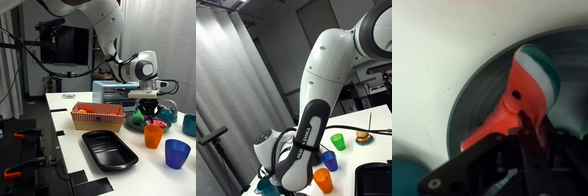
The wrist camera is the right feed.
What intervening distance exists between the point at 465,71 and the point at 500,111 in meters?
0.07

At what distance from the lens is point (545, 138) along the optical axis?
13.8 cm

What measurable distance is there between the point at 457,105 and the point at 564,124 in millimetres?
110

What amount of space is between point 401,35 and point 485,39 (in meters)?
0.09

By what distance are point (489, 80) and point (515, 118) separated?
47 millimetres

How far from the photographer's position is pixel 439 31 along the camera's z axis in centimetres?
19.3

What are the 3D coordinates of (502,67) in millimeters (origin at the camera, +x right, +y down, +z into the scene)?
(11, -26, 172)

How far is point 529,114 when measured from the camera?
0.479 ft

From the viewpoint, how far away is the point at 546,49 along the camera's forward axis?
0.516 feet

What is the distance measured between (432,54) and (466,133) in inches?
3.50

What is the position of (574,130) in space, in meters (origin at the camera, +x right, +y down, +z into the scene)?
(0.087, 0.033, 0.203)

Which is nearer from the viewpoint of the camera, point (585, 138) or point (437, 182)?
point (437, 182)

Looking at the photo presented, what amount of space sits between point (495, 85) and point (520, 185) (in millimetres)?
113

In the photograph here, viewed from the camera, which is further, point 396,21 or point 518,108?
point 396,21

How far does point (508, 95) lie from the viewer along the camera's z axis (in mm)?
148

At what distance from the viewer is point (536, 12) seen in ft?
0.56

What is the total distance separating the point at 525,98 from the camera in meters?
0.14

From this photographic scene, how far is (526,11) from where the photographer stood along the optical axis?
17.2 cm

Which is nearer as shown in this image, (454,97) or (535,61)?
(535,61)

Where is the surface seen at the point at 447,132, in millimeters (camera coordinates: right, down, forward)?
(-42, 35, 202)

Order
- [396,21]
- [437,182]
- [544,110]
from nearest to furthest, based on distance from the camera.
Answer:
[437,182]
[544,110]
[396,21]

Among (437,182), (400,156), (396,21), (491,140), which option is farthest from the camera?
(400,156)

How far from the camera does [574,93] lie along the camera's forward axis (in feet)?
0.61
